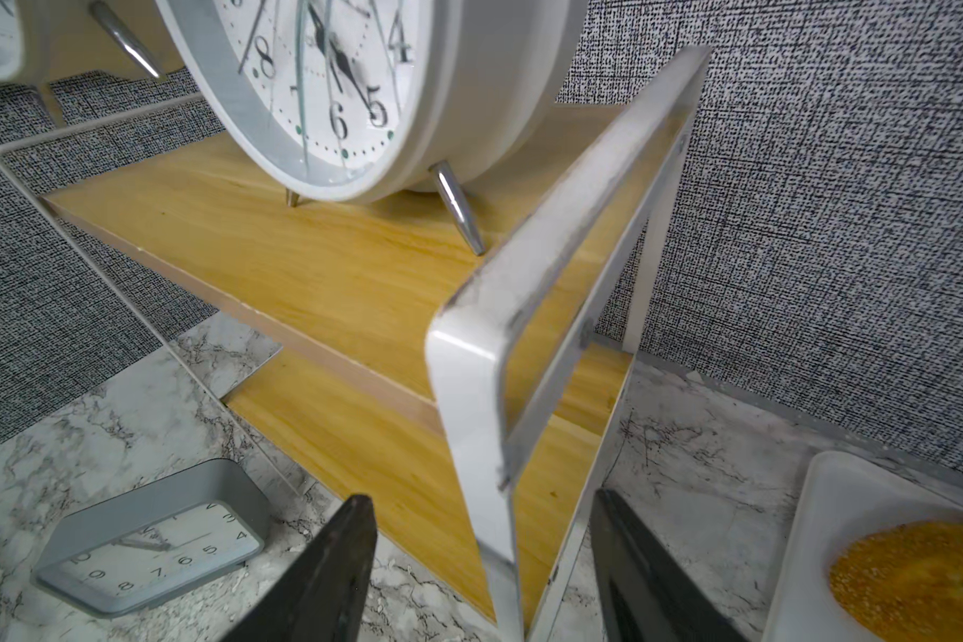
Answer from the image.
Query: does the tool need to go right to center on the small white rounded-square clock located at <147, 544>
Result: No
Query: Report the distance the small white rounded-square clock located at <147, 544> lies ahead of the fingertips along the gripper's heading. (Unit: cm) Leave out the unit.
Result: 13.3
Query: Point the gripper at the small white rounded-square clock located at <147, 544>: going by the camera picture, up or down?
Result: down
